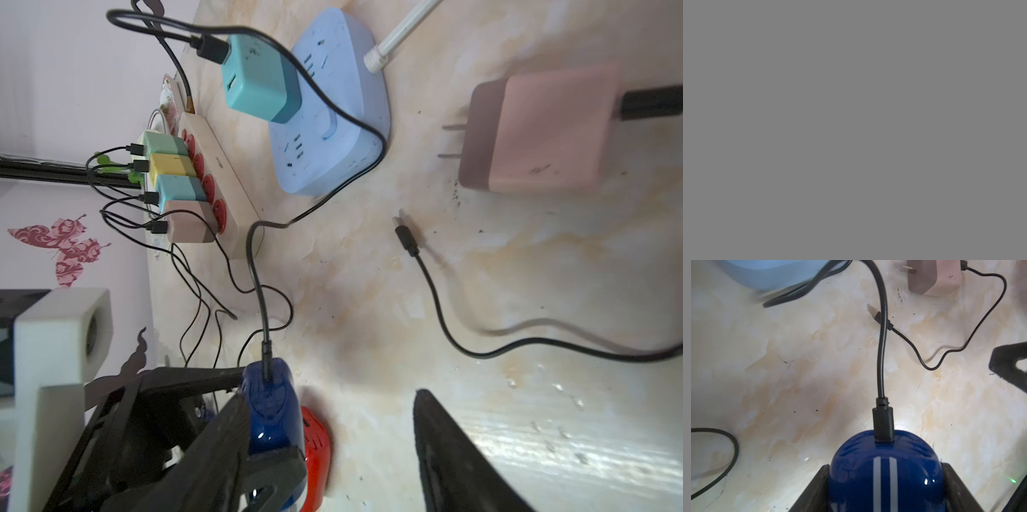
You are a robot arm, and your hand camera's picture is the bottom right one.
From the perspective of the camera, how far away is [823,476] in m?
0.08

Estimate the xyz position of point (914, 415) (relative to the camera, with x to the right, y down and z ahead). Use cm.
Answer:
(5.7, 2.8, 17.2)

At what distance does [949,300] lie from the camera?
0.18 m

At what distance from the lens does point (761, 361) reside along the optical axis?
13.9cm

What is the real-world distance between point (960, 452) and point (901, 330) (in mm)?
146

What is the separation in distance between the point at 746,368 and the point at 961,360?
0.680ft

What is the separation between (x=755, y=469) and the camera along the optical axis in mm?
138

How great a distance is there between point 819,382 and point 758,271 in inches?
3.08

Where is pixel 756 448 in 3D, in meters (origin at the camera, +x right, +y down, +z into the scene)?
(-0.073, 0.043, 0.139)

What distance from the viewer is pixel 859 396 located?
0.516 feet

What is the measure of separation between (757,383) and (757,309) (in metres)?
0.05

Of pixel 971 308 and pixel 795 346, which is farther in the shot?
pixel 971 308

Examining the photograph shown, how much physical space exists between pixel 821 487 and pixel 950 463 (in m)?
0.17

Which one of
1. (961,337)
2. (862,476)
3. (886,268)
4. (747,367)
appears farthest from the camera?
(961,337)

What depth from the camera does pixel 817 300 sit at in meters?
0.15

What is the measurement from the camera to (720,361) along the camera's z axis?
13.3 cm

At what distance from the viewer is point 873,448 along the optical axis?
0.08 meters

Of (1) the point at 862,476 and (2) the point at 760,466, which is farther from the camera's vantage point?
(2) the point at 760,466

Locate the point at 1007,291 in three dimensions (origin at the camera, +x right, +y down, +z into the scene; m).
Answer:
(0.204, -0.121, 0.207)

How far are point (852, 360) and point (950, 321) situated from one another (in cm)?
12.3

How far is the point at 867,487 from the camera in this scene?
0.233 feet

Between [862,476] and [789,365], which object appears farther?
[789,365]

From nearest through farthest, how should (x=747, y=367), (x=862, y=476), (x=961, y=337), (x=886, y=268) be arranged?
(x=862, y=476) < (x=747, y=367) < (x=886, y=268) < (x=961, y=337)
